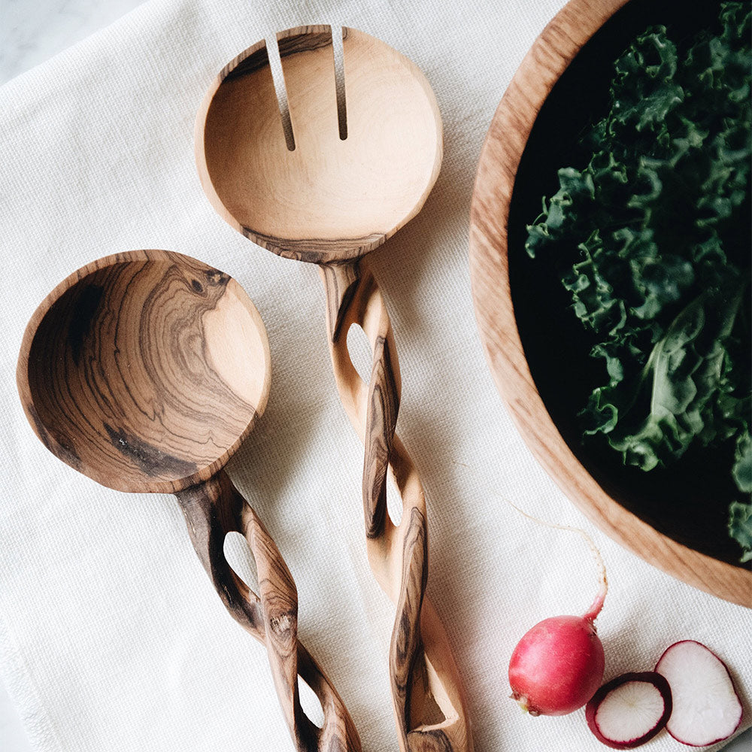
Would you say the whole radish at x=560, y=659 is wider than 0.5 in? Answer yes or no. Yes.
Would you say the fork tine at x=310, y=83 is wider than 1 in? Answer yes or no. No.
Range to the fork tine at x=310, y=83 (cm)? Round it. 29 cm.
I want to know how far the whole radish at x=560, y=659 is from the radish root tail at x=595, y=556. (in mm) 32 mm.
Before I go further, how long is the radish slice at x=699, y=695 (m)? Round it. 0.03 m.
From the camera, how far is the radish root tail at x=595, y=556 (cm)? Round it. 30 cm.
